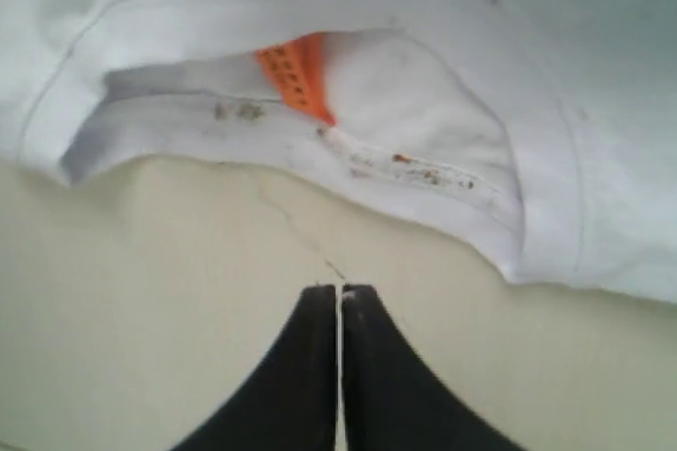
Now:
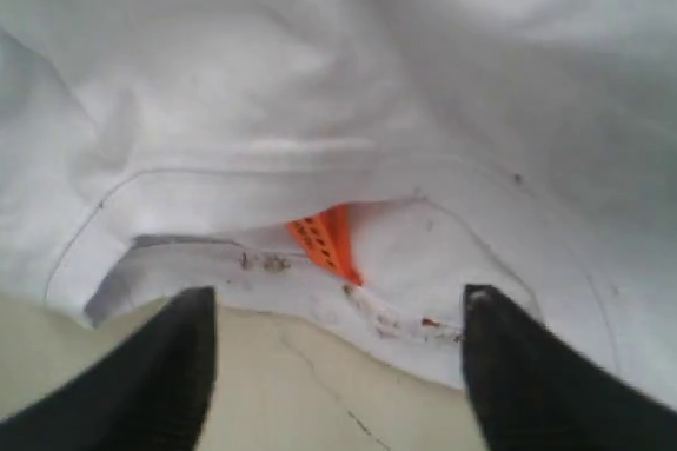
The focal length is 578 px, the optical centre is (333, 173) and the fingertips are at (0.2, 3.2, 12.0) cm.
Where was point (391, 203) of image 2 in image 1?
[365, 35]
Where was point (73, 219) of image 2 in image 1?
[44, 68]
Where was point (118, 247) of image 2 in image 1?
[91, 98]
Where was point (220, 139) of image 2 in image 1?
out of view
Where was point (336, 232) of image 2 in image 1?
[309, 69]
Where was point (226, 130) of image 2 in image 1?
out of view
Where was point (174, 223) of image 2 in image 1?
[143, 55]
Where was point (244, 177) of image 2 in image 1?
out of view
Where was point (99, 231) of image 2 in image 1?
[71, 80]
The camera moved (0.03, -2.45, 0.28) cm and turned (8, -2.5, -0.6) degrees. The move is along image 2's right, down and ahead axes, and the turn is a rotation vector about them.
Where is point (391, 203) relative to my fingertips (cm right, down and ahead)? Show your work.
Match in image 1: (365, 35)
Lens distortion: small
Without the rotation = (365, 35) rotated by (-8, 2.5, 0.6) degrees = (390, 118)
Parallax in y = 118 - 203 = -85 px
Pixels from centre = 118 - 173 = -55 px
Depth = (focal length * move down - pixels from centre * move ahead) / parallax = (578 * (-2.45) - (-55) * 0.28) / (-85) = (-1416.1 - (-15.4)) / (-85) = -1400.7 / (-85) = 16.5 cm
Right of the camera = (x - centre x) * depth / focal length = (391 - 333) * 16.5 / 578 = 1.7 cm
Down from the camera = (y - centre y) * depth / focal length = (203 - 173) * 16.5 / 578 = 0.9 cm
Offset = (right, down, depth) - fingertips = (1.7, 0.9, 16.5) - (0.2, 3.2, 12.0) = (1.5, -2.3, 4.5) cm
Between the fingers? no
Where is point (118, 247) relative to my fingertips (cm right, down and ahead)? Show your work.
Match in image 1: (91, 98)
Lens distortion: small
Without the rotation = (91, 98) rotated by (-8, 2.5, 0.6) degrees = (122, 177)
Parallax in y = 177 - 247 = -70 px
Pixels from centre = 177 - 173 = 4 px
Depth = (focal length * move down - pixels from centre * move ahead) / parallax = (578 * (-2.45) - 4 * 0.28) / (-70) = (-1416.1 - 1.12) / (-70) = -1417.22 / (-70) = 20.2 cm
Right of the camera = (x - centre x) * depth / focal length = (118 - 333) * 20.2 / 578 = -7.5 cm
Down from the camera = (y - centre y) * depth / focal length = (247 - 173) * 20.2 / 578 = 2.6 cm
Offset = (right, down, depth) - fingertips = (-7.5, 2.6, 20.2) - (0.2, 3.2, 12.0) = (-7.7, -0.6, 8.2) cm
Between the fingers? no
